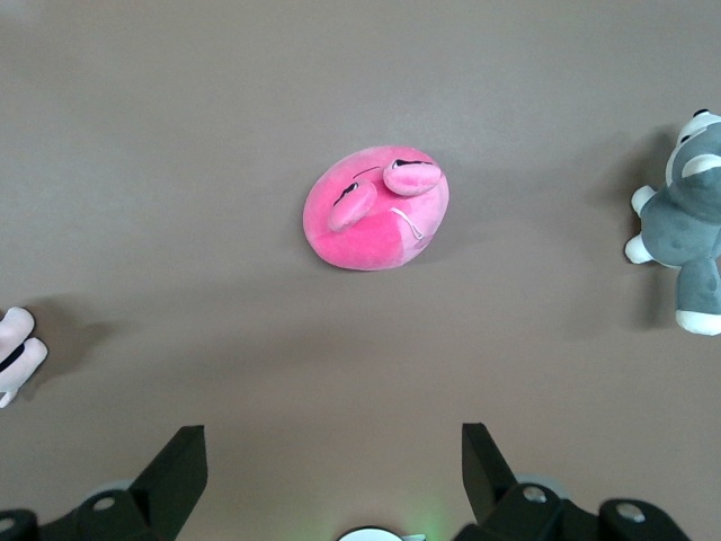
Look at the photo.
How far does the camera sit from the spot at pixel (370,495)?
approximately 0.706 m
Tell me the distance from the camera to the spot at pixel (219,65).
approximately 0.594 m
Estimate the distance between the camera and the spot at pixel (411,398).
approximately 0.678 m
I want to know how far the spot at pixel (9,391) is from the camera.
approximately 0.633 m
Find the distance between the spot at pixel (493,125) and the camera.
approximately 0.612 m
